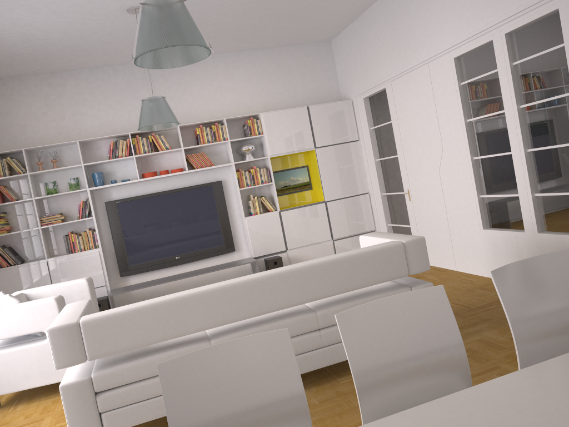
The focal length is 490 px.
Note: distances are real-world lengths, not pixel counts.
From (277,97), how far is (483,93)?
352 centimetres

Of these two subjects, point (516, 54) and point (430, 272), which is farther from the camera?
point (430, 272)

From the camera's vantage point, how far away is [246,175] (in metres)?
7.23

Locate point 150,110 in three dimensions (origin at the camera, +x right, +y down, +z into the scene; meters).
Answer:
(-1.37, -0.95, 5.06)

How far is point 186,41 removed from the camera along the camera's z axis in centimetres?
260

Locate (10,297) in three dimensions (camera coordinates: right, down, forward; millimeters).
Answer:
(-2361, 809, 4242)

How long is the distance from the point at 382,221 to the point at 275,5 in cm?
346

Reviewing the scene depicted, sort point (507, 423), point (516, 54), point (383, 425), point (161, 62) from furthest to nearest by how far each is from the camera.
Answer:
point (516, 54), point (161, 62), point (383, 425), point (507, 423)

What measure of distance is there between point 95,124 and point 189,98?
1377 millimetres

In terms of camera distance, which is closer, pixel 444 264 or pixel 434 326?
pixel 434 326

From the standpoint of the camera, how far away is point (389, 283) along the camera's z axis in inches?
150

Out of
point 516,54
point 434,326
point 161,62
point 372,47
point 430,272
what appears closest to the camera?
point 434,326

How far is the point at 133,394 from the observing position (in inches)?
121

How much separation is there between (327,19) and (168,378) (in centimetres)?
607

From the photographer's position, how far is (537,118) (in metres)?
4.34

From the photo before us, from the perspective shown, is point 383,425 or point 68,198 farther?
point 68,198

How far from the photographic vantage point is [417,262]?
3.63 metres

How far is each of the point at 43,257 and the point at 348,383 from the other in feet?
16.4

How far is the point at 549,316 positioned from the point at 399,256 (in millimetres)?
1551

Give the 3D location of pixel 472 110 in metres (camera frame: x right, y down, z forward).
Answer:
(1.96, -0.96, 5.13)

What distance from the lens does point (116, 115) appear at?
7.04m

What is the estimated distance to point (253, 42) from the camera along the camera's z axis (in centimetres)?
719

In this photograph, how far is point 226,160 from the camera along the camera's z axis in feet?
24.2
